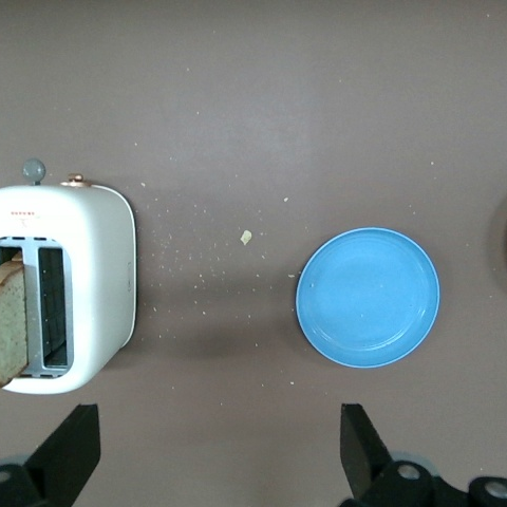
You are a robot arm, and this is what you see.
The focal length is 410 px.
Would telling the robot to swing its gripper leftward in the camera frame send it away from it or toward it, with respect to the toaster at (71, 229)?
[1] toward it
[2] away from it
=> 1
Cutting the print down the middle and keeping only the right piece, would you still have most of the toaster at (71, 229)?
[1] no
[2] yes
=> 1
